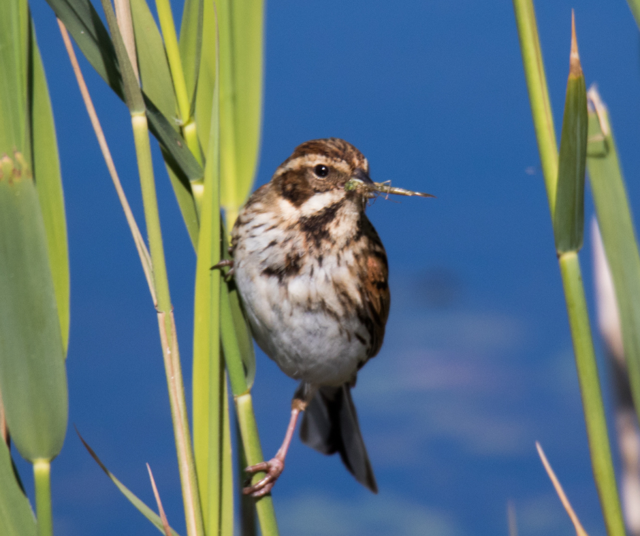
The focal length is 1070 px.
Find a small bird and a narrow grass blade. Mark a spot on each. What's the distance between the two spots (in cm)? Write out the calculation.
Small bird: pixel (314, 293), depth ≈ 44.4 cm
Narrow grass blade: pixel (210, 356), depth ≈ 35.0 cm
Difference across the image ≈ 3.8 cm
Depth difference = 44.4 − 35.0 = 9.4 cm
Distance = √(difference across the image² + depth difference²) = √(3.8² + 9.4²) = 10.1 cm
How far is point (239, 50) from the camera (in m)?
0.392
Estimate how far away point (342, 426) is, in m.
0.590
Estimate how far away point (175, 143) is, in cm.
35.6
